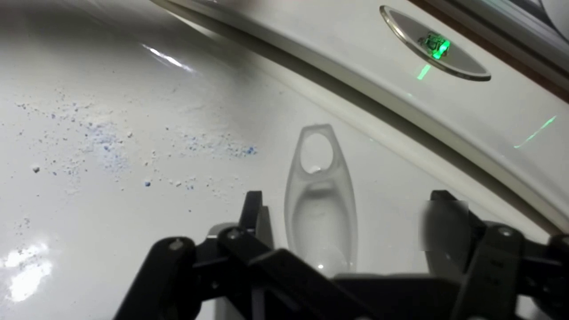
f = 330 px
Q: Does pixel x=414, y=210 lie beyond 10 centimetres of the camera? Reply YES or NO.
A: YES
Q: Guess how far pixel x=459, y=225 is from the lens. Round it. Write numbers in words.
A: thirteen centimetres
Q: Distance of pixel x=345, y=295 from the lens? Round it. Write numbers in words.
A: eight centimetres
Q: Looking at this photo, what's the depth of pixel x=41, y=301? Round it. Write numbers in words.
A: sixteen centimetres
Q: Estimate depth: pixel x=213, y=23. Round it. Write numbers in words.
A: nineteen centimetres
